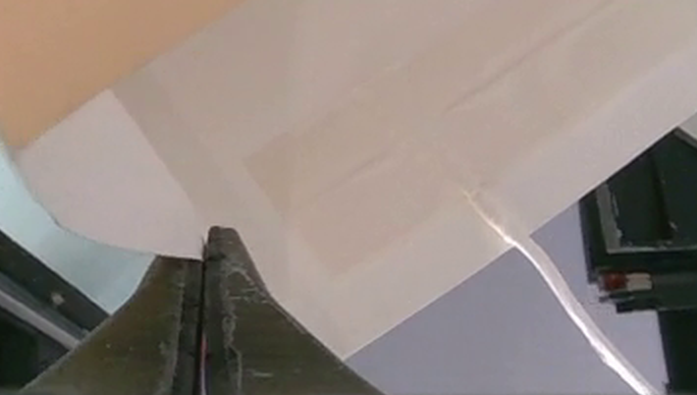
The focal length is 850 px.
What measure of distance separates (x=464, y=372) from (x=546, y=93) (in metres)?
0.676

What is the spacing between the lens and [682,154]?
1.273ft

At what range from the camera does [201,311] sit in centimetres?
10.7

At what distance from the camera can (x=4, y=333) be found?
0.576 meters

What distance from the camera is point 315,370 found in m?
0.087

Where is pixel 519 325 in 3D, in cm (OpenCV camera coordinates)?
(16.2, 12.3, 86.7)

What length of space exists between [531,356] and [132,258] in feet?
1.360

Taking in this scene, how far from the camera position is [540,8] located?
219 mm

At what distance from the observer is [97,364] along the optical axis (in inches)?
3.36

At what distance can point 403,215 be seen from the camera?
0.200 meters

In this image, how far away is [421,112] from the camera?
0.210 m

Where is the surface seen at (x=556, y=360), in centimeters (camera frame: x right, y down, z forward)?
(19.2, 15.3, 84.8)

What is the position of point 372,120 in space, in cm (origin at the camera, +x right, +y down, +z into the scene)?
(0.5, -1.9, 20.9)

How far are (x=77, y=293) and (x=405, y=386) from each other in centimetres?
36.6

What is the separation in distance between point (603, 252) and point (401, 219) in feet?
0.727

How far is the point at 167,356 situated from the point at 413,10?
148 mm

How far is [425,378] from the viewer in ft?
2.822
